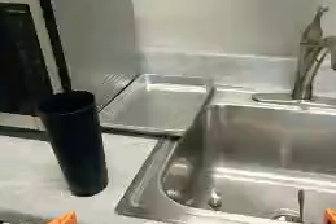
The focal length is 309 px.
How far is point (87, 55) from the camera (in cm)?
67.0
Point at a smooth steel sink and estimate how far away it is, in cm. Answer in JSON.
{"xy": [315, 165], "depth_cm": 86.8}
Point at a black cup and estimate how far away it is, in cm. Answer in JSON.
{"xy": [75, 151], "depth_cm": 49.0}
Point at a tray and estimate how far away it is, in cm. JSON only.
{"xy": [157, 105], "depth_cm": 83.7}
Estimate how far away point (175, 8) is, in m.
0.889
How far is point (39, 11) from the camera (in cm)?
52.0
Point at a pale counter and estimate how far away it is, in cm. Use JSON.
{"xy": [5, 186], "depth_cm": 56.9}
